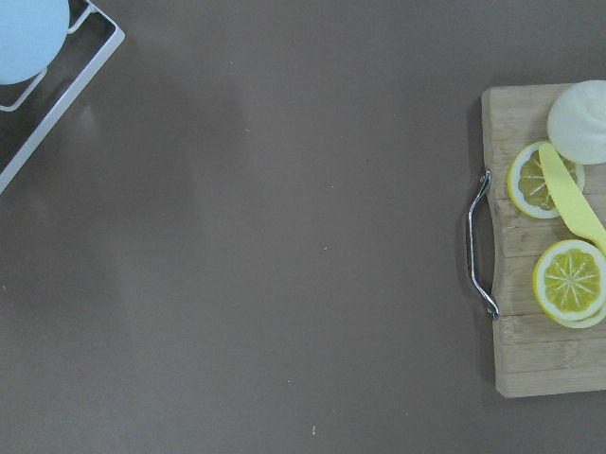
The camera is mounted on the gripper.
In this picture, how far from the camera is the surface at (556, 234)? In centimetres, please. Digits only. 33.0
Could you estimate how far the surface at (308, 29) is from the camera? In centimetres, please. Digits only. 33.5
Roughly how far is the surface at (86, 389) from the surface at (348, 198) in the actual scene? In centimetres, please. Digits only. 24.9
Need depth of the surface at (425, 139) from the camera. In centimetres, please. Digits only. 34.1
the camera and the surface at (86, 389) more than 10 centimeters apart? Yes.
